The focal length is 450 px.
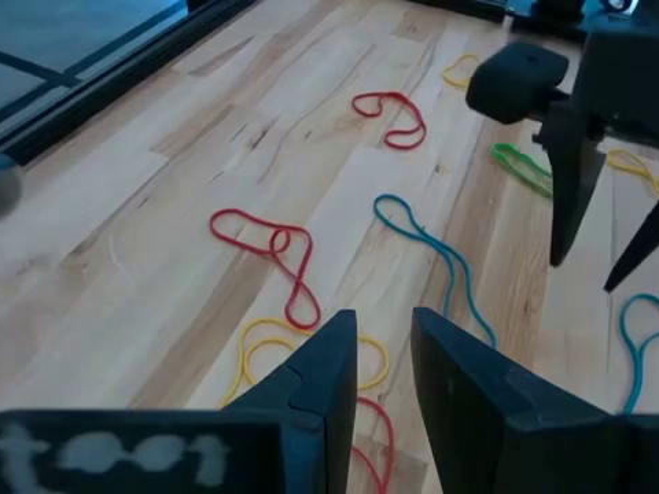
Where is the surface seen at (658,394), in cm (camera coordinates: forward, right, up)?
(25.4, 19.7, -8.8)

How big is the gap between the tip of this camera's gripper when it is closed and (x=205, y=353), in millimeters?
182

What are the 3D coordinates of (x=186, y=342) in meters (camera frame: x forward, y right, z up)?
(0.267, -0.085, -0.057)

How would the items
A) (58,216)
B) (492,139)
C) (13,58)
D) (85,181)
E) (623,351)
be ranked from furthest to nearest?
(13,58), (492,139), (85,181), (58,216), (623,351)

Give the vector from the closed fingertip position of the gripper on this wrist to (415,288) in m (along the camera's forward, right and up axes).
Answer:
(0.189, 0.043, -0.008)

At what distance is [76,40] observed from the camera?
2.089 meters

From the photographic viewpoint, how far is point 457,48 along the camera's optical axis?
52.0 centimetres

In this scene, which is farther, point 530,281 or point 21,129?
point 21,129

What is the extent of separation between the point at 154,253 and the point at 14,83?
203.2cm

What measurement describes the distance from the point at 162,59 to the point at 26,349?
32.1 centimetres

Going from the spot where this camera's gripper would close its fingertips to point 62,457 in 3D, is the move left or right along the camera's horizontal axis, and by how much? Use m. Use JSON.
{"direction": "left", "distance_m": 0.036}

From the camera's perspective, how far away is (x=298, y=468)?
0.037 metres

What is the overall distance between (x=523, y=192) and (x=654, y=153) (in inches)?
6.23

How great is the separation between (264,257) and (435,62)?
1.077ft

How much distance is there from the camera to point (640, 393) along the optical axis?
255 millimetres

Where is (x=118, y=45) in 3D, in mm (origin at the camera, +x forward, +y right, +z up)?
(2081, -967, 925)

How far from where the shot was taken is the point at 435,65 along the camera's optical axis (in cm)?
49.1

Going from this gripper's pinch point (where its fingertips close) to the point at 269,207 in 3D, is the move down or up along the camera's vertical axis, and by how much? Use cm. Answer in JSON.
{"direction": "up", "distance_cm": 5.0}

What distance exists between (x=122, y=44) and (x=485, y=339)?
2323 mm

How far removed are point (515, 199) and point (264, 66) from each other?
0.290 meters

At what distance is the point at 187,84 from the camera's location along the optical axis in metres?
0.443

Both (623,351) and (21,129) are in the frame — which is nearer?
(623,351)

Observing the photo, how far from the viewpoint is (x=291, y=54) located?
0.491 meters

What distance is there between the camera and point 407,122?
1.372 ft

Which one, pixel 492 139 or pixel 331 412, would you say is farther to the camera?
pixel 492 139

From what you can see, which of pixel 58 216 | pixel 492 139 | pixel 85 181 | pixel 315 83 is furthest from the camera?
pixel 315 83

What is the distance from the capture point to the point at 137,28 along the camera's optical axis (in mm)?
2201
